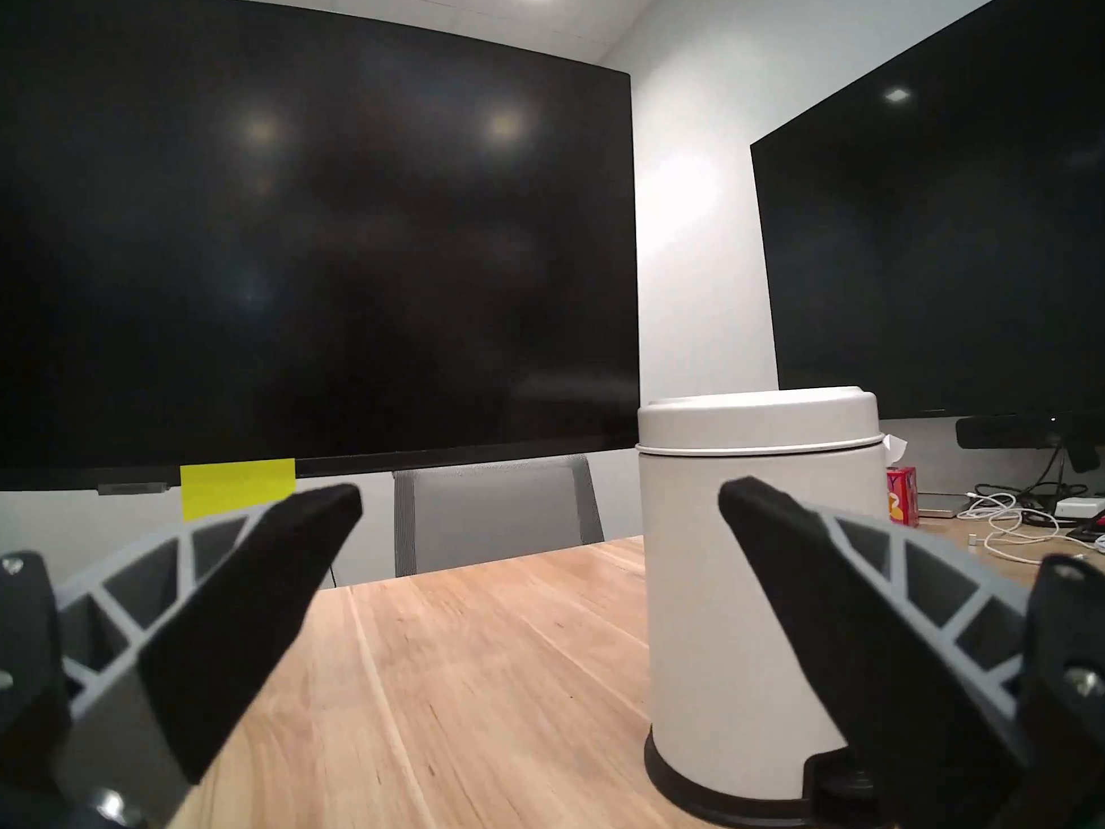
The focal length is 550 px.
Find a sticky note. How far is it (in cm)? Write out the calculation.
Position in the image: (212, 489)
Edge pixels: (181, 493), (294, 486)
Apparent span = √((294 - 181)² + (493 - 486)²) = 113 px
Actual span ≈ 7.7 cm
Depth = focal length · actual span / apparent span = 550 · 7.7 / 113 = 37.5 cm
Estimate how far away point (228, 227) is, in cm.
36.9
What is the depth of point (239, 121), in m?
0.372
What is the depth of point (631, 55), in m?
2.804
